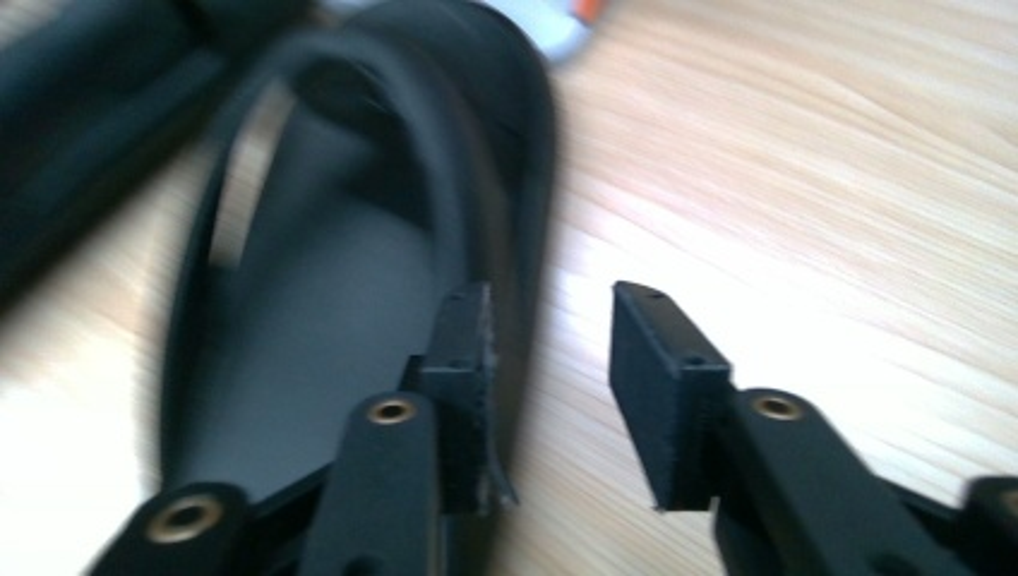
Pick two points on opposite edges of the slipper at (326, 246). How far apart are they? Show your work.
Physical span ≈ 13.9 cm
Edge pixels: (193, 229), (539, 275)
Apparent span = √((539 - 193)² + (275 - 229)²) = 349 px
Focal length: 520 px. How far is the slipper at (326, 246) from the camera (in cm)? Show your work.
Depth = focal length · physical span / apparent span = 520 · 13.9 / 349 = 20.7 cm
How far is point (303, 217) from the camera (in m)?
0.21
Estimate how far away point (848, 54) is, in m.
0.23
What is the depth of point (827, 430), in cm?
6.4
